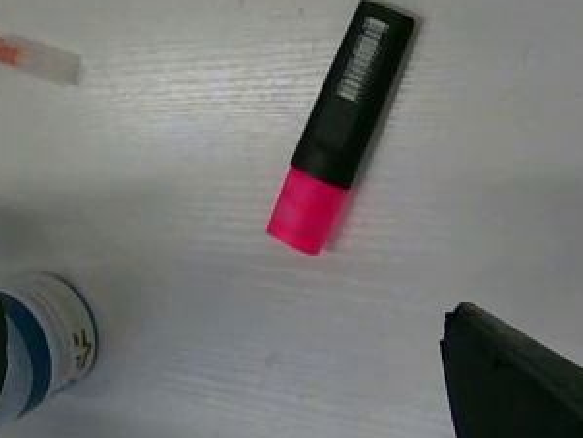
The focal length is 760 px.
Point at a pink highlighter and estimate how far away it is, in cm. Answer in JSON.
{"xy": [341, 125], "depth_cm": 30.7}
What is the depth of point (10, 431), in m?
0.432
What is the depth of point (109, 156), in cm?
37.1
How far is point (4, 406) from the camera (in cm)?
34.0
